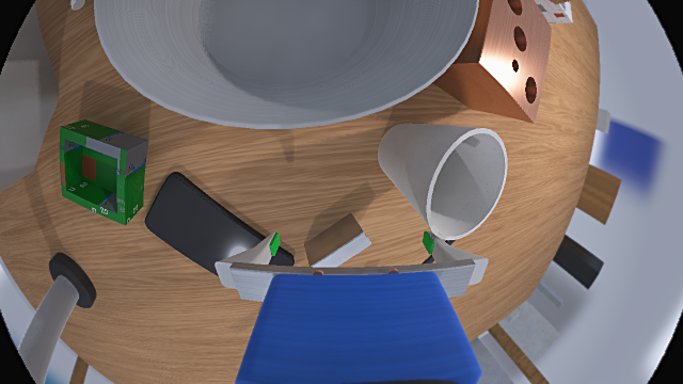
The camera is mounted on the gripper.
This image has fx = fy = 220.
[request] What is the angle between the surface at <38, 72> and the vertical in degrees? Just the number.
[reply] 0
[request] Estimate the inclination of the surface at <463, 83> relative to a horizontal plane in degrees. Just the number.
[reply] 90
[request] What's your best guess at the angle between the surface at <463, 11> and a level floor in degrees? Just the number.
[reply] 82
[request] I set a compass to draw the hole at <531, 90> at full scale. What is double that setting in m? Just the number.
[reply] 0.022
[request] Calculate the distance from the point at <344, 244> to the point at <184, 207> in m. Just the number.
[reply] 0.137
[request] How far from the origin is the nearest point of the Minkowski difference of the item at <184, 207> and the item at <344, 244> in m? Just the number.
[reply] 0.016
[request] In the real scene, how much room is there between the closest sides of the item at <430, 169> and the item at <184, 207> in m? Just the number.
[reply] 0.115
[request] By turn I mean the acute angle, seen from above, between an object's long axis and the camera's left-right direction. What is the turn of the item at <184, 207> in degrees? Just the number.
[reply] 48
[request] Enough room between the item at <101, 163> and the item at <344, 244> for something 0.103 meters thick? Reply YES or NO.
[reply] YES
